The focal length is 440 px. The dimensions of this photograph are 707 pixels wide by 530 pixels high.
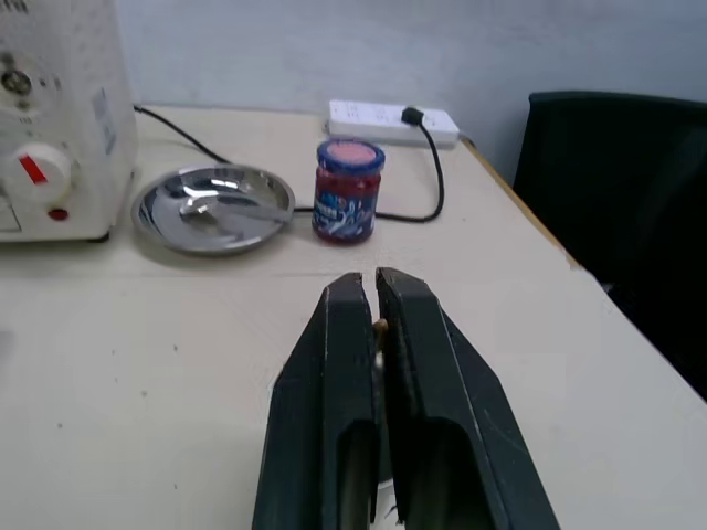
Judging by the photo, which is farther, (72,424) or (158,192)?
(158,192)

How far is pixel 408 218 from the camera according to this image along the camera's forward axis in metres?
0.484

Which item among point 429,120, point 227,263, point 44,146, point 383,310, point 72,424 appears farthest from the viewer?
point 429,120

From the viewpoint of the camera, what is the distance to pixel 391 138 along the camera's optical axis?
2.147 ft

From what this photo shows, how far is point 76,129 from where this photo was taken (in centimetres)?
31.6

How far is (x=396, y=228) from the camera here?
0.472 m

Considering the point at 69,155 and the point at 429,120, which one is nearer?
the point at 69,155

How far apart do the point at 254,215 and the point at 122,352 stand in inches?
7.29

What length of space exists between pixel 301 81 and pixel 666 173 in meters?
0.686

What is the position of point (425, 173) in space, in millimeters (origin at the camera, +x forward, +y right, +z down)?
(594, 108, -124)

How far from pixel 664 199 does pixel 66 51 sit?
36.20 inches

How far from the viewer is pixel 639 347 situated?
36.5 cm

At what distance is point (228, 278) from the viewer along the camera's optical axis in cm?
38.0

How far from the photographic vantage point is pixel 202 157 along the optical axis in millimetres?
540

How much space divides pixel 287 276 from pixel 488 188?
337mm

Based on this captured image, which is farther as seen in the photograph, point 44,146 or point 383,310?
point 44,146

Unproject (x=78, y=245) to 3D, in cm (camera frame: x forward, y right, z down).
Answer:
(38.4, -23.8, -1.7)

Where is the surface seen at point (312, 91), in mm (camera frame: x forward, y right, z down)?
(694, -55, -278)

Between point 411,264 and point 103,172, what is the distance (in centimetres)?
28.0

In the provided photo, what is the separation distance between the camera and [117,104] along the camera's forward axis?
392 millimetres

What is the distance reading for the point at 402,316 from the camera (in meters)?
0.074

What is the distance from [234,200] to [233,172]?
0.104ft

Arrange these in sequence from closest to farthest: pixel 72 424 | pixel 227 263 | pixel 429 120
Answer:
pixel 72 424 → pixel 227 263 → pixel 429 120
